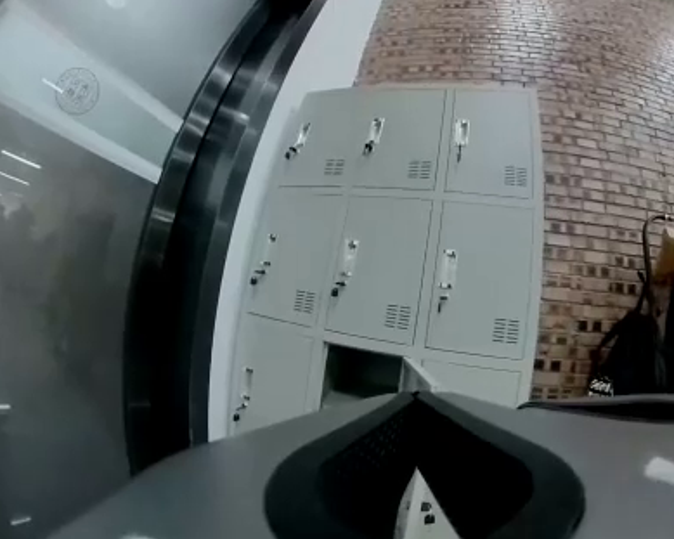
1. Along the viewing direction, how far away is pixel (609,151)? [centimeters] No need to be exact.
78 cm.
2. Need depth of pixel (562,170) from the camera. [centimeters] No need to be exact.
87 cm.
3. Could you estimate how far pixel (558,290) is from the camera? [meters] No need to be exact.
0.81 m.
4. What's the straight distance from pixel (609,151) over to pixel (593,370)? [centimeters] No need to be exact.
108 cm.
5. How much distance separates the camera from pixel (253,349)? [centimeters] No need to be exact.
84 cm.
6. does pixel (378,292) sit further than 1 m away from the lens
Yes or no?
No.
